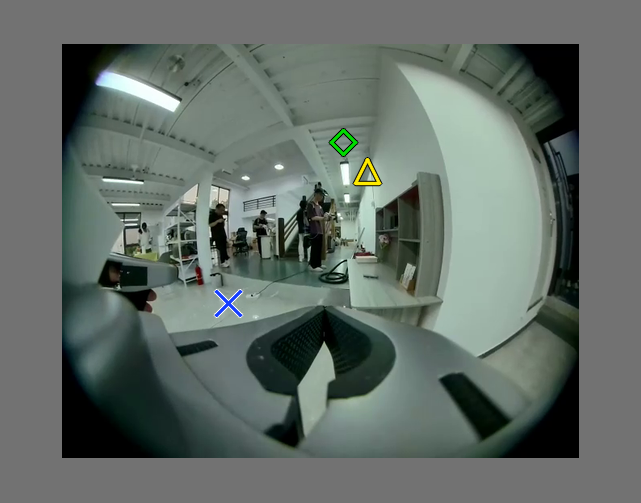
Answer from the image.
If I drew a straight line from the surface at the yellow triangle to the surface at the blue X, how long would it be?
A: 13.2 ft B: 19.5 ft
A: 13.2 ft
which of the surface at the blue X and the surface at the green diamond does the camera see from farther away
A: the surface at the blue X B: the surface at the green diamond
B: the surface at the green diamond
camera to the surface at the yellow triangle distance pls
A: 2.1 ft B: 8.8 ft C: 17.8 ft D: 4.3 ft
B: 8.8 ft
